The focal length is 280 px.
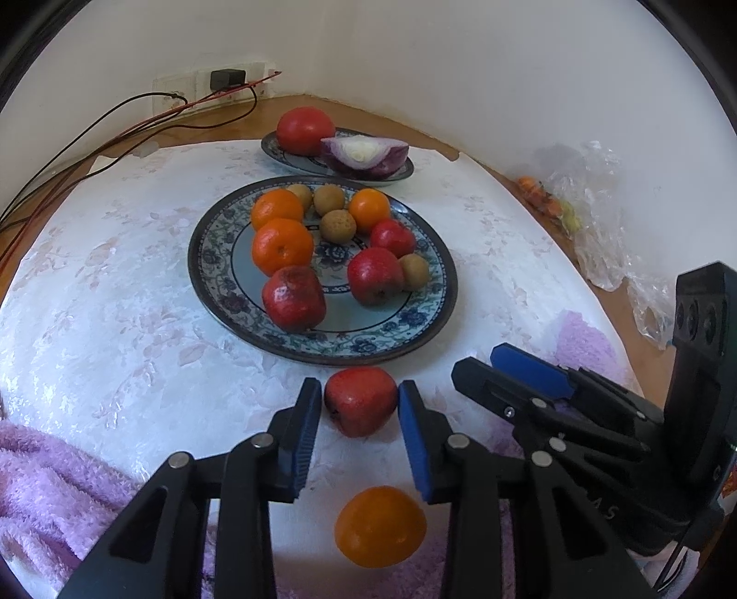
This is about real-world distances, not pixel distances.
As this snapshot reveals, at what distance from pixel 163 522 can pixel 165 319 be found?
0.121 m

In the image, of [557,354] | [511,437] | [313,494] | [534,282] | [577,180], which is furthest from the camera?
[577,180]

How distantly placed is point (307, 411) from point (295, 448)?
0.020 metres

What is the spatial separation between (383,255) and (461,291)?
3.31 inches

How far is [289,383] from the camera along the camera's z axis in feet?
0.433

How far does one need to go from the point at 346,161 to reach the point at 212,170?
5.55 inches

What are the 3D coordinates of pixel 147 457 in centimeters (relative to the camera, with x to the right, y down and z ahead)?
(-9.5, 6.4, 9.0)

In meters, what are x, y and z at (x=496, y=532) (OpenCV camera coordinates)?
(0.031, 0.048, 0.042)

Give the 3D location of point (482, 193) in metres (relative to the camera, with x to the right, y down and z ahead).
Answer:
(0.171, -0.165, 0.328)

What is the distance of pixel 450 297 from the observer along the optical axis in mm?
169

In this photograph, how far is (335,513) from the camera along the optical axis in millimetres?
100

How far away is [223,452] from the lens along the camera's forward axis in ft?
0.343

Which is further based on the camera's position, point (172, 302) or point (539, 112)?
point (539, 112)

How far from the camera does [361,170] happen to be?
0.748 feet

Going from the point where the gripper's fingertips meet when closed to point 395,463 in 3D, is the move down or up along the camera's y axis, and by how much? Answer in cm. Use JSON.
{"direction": "down", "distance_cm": 3.5}

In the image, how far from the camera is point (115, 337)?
0.383 ft

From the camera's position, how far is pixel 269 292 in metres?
0.127

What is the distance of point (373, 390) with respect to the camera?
10.9cm

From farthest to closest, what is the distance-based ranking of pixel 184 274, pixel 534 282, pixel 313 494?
1. pixel 534 282
2. pixel 184 274
3. pixel 313 494

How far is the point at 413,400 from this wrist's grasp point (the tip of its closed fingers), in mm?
36

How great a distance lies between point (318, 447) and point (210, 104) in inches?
23.81

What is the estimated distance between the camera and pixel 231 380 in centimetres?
12.6

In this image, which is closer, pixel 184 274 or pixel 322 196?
pixel 184 274

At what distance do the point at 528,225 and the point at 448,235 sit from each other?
0.153 m

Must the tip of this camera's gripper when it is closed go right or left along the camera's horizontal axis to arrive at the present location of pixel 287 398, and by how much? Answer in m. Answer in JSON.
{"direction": "left", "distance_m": 0.032}

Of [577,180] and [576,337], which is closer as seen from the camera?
[576,337]

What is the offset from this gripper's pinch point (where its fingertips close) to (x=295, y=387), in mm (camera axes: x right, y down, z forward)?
(-29, 0, 1)
